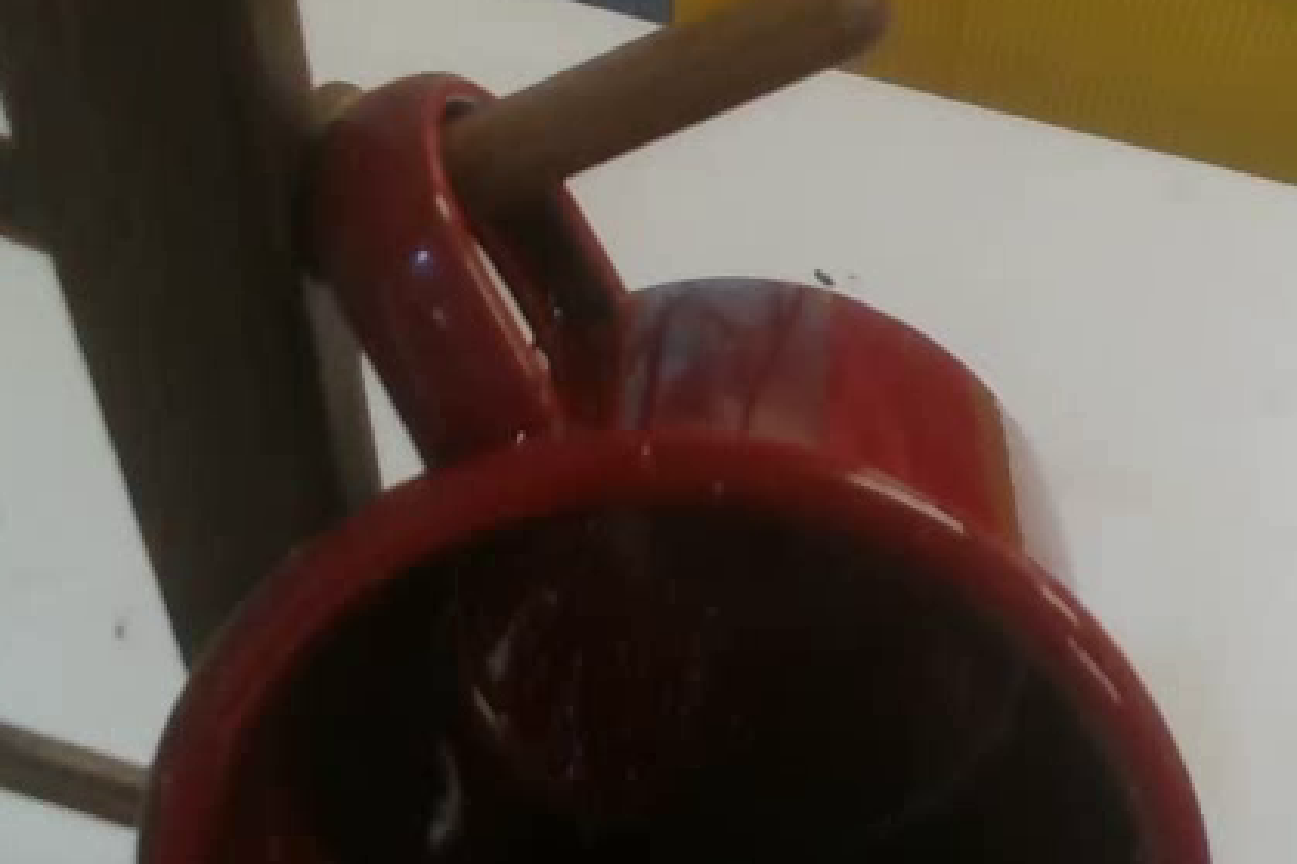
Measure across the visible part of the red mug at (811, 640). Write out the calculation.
True size ≈ 7.7 cm
Endpoints: (245, 605), (1126, 660)
Size in the image = sqrt((1126 - 245)^2 + (660 - 605)^2) = 883 px
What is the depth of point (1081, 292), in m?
0.596
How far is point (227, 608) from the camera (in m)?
0.219
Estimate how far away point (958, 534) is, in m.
0.162
